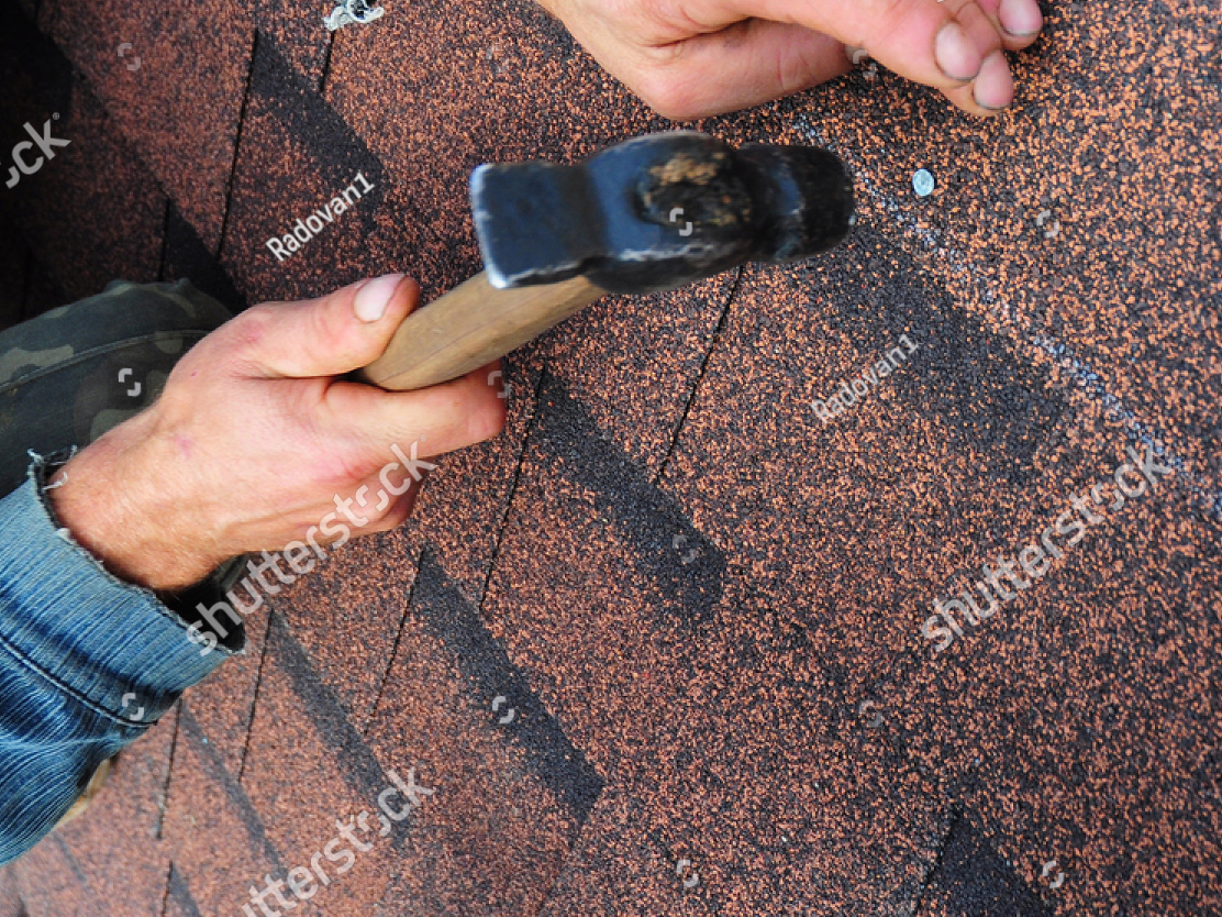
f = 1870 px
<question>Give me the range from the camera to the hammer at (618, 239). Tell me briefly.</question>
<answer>Maybe 20.9 inches.</answer>
